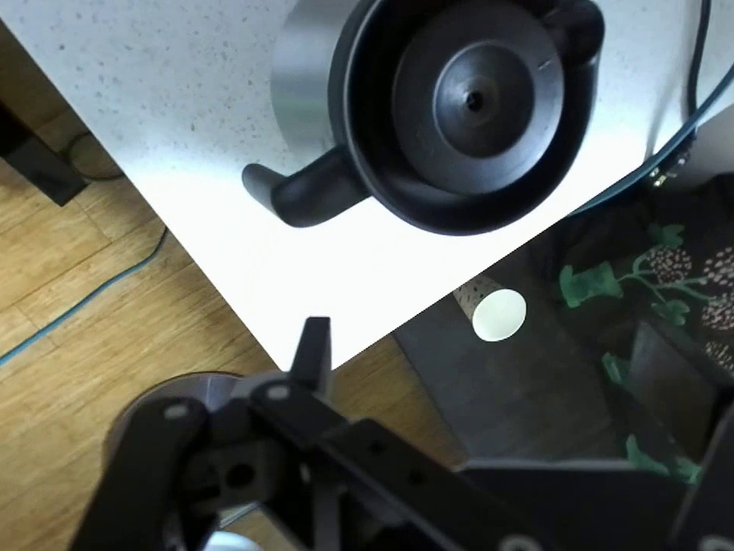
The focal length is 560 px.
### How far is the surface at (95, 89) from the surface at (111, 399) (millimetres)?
roughly 1238 mm

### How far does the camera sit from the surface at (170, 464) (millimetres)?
I'd say 93 mm.

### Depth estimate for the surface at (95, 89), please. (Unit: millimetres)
The surface at (95, 89) sits about 370 mm away.

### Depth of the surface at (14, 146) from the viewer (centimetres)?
Estimated at 109.2 cm.

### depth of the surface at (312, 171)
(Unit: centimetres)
Approximately 26.8 cm.

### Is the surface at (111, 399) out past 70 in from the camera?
no

